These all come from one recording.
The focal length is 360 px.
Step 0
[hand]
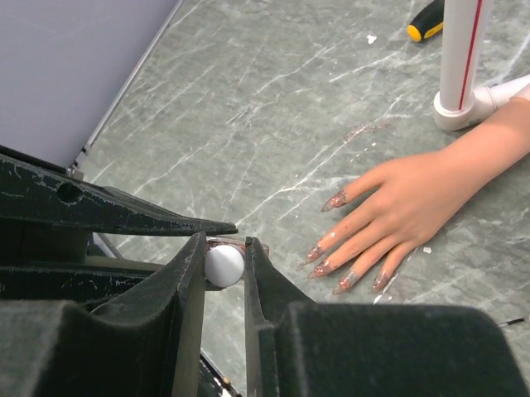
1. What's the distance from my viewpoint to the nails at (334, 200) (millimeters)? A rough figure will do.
381
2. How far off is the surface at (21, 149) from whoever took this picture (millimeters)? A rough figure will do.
576
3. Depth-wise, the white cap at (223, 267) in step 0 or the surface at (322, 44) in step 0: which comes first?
white cap at (223, 267) in step 0
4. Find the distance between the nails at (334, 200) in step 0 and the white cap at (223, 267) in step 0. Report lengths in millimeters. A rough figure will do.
265
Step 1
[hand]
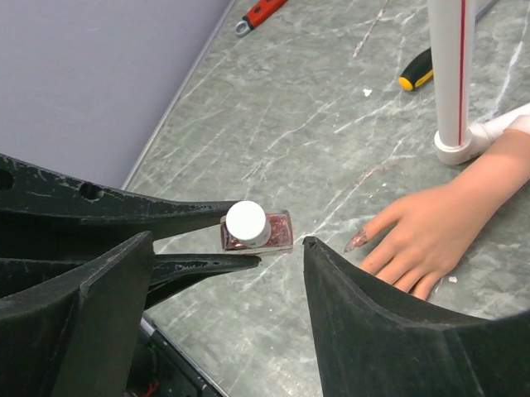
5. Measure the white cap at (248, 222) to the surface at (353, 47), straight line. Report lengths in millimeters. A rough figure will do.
470
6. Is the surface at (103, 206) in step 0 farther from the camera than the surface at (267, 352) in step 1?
No.
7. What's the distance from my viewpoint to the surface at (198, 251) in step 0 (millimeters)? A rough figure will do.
119
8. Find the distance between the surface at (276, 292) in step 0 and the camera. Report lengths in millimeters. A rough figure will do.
85
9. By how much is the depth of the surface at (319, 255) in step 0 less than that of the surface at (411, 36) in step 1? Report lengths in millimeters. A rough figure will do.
116
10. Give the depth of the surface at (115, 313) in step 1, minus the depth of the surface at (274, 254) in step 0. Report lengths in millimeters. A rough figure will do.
-329
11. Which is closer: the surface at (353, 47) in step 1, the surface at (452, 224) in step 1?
surface at (452, 224) in step 1
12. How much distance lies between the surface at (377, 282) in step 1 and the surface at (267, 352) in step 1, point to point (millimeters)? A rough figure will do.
386
